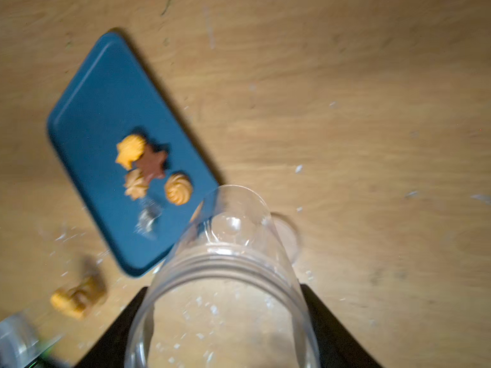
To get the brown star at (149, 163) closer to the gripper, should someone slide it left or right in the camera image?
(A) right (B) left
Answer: (A)
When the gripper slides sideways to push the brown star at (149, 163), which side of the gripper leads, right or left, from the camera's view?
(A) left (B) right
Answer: (A)
